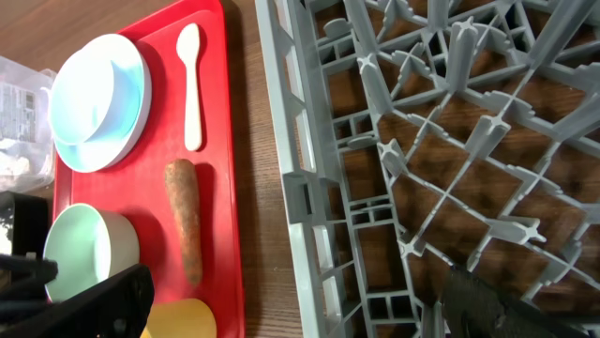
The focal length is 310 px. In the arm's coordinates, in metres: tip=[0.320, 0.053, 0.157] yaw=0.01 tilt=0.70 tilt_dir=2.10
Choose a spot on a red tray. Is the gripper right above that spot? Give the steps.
Red tray: pixel (122, 189)
Where the gripper would land: (376, 242)
Offset right in the image ~ -0.312 m
Offset up in the image ~ 0.053 m
Image right, in the arm's axes = (cos(yaw), sin(yaw)) = (cos(0.01), sin(0.01)) = (1.000, 0.010)
Image up, in the arm's axes = (-sin(yaw), cos(yaw)) = (-0.010, 1.000)
Move = offset right * image right + offset up * image up = -0.312 * (1.000, 0.010) + 0.053 * (-0.010, 1.000) = (-0.313, 0.050) m
Target = tip + move = (0.320, 0.053) + (-0.313, 0.050) = (0.007, 0.103) m
Distance to move = sqrt((-0.313)**2 + 0.050**2) = 0.317 m
Lined up (within 0.02 m)? 0.317 >= 0.02, so no
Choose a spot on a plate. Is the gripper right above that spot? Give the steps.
Plate: pixel (88, 156)
Where the gripper would land: (376, 242)
Offset right in the image ~ -0.356 m
Offset up in the image ~ 0.095 m
Image right, in the arm's axes = (cos(yaw), sin(yaw)) = (cos(0.01), sin(0.01)) = (1.000, 0.010)
Image up, in the arm's axes = (-sin(yaw), cos(yaw)) = (-0.010, 1.000)
Move = offset right * image right + offset up * image up = -0.356 * (1.000, 0.010) + 0.095 * (-0.010, 1.000) = (-0.357, 0.091) m
Target = tip + move = (0.320, 0.053) + (-0.357, 0.091) = (-0.037, 0.144) m
Distance to move = sqrt((-0.357)**2 + 0.091**2) = 0.368 m
Lined up (within 0.02 m)? 0.368 >= 0.02, so no
